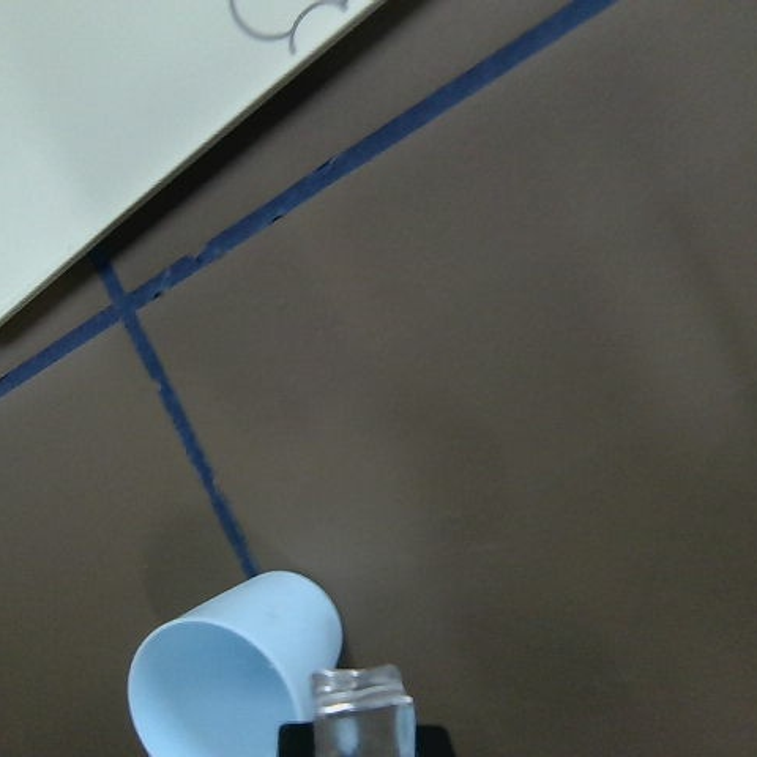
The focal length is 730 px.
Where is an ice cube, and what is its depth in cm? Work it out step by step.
Location: (360, 705)
Edges: (314, 711), (415, 711)
Size in the image = 415 - 314 = 101 px
True size ≈ 2.1 cm
Distance = focal length · true size / size in the image = 730 · 2.1 / 101 = 15.2 cm
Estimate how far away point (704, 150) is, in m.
0.277
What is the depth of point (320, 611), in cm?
33.6
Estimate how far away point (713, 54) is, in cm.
27.3
